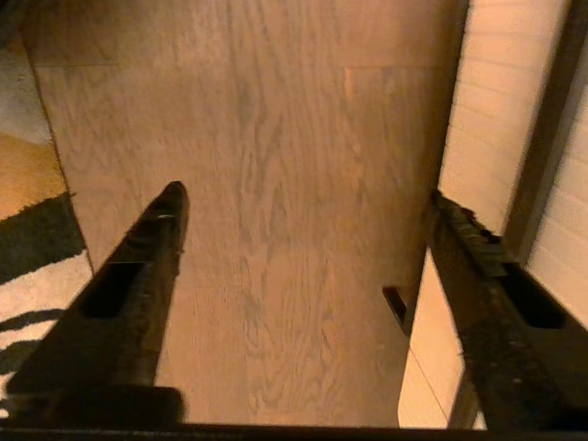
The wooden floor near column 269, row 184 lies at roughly fifty-five centimetres from the camera.
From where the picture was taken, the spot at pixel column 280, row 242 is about fifty-nine centimetres away.
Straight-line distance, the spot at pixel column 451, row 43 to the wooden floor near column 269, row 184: twenty-nine centimetres.
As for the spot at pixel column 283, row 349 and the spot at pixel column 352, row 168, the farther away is the spot at pixel column 283, row 349.
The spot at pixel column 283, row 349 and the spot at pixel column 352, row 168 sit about thirty-four centimetres from each other.
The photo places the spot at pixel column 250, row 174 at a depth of fifty-four centimetres.
